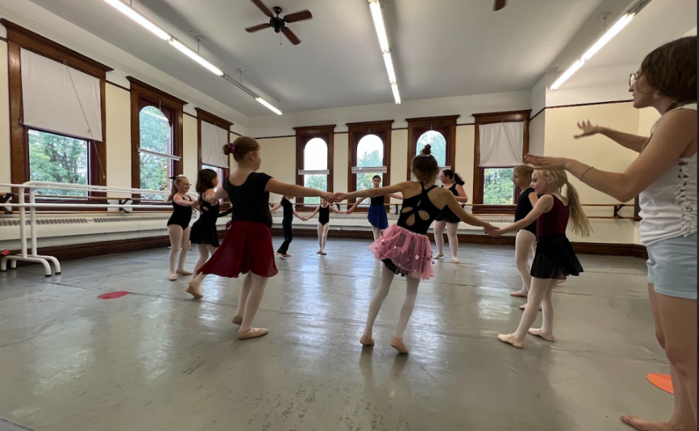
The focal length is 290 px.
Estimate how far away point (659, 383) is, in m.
1.483
